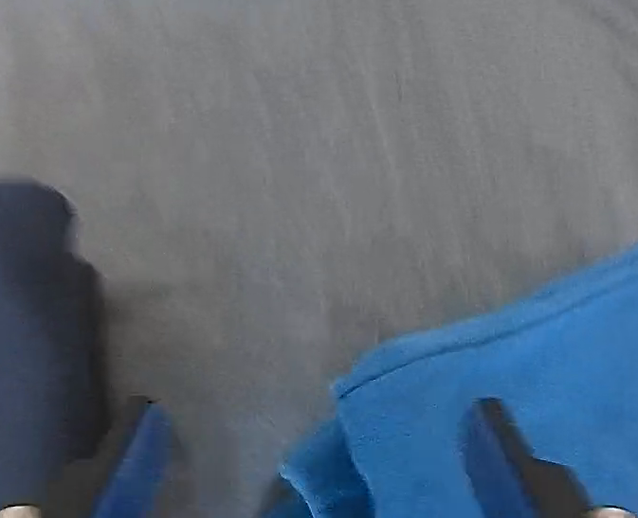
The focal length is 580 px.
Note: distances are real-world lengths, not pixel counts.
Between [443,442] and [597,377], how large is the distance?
81 mm

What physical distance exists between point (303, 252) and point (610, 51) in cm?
30.6

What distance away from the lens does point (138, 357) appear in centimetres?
21.7

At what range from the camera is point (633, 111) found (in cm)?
35.3

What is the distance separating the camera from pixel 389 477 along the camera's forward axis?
164mm

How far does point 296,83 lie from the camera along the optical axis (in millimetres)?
305

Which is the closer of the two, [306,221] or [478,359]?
[478,359]

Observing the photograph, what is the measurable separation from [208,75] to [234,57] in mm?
21

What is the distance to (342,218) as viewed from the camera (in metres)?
0.266

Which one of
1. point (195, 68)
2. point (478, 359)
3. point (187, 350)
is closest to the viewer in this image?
point (478, 359)

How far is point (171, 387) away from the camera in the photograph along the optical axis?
8.40 inches

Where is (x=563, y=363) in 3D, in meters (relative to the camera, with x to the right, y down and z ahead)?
(0.093, 0.040, 0.206)

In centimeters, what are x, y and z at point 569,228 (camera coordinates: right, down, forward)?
(13.2, -1.6, 28.8)

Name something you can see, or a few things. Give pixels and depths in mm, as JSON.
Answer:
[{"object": "light blue bed sheet", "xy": [282, 15], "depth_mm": 334}]

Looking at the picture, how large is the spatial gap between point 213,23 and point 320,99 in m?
0.086

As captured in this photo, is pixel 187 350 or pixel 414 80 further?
pixel 414 80

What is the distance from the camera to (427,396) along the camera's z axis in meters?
0.179

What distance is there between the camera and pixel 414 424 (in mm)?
173
